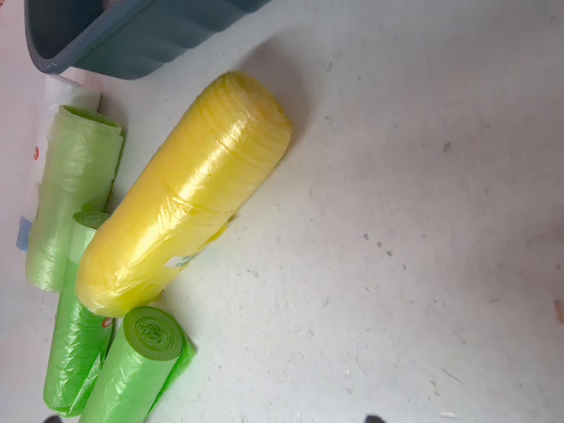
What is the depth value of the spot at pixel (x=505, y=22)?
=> Around 14.6 cm.
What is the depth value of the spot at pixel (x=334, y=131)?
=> Around 17.7 cm.
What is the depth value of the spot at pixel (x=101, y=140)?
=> Around 24.7 cm.
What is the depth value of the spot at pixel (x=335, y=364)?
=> Around 17.0 cm.
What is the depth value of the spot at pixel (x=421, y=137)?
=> Around 15.7 cm.
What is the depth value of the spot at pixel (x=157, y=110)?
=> Around 25.3 cm.
